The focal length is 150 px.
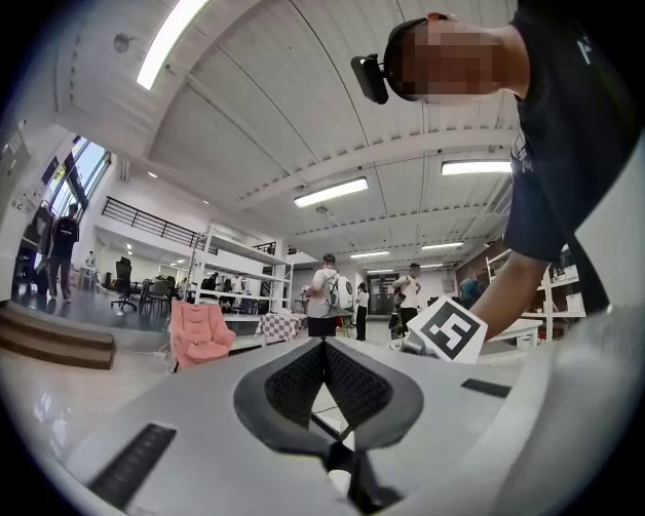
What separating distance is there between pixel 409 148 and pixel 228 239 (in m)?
2.998

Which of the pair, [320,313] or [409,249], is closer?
[320,313]

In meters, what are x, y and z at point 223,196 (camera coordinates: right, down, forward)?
(-1.989, -1.240, 2.684)

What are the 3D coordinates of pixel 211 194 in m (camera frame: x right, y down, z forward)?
(-2.102, -1.204, 2.437)

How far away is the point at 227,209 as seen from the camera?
2.888 metres

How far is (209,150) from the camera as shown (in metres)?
1.716

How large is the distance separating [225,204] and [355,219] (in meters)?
2.915

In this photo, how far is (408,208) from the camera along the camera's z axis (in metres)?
3.035

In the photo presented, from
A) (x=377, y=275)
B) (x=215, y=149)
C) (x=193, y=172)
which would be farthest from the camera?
(x=377, y=275)

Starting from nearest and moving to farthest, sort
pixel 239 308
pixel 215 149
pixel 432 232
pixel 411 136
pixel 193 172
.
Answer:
pixel 411 136, pixel 215 149, pixel 193 172, pixel 432 232, pixel 239 308

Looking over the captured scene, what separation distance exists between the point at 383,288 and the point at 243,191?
7.026m

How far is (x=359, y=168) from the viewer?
2.182 m

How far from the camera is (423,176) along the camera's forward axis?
212.9 centimetres

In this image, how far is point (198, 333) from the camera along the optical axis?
1439 mm

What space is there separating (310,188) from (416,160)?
181.9 centimetres

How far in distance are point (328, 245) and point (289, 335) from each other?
372.7 cm

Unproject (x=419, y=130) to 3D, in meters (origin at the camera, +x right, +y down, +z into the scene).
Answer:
(1.214, -1.603, 1.420)

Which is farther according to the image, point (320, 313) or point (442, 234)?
point (442, 234)

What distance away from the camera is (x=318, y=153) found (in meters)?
1.938

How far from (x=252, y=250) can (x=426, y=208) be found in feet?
12.410

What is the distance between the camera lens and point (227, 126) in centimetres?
142.8

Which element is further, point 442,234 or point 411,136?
point 442,234

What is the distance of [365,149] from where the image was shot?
1786mm
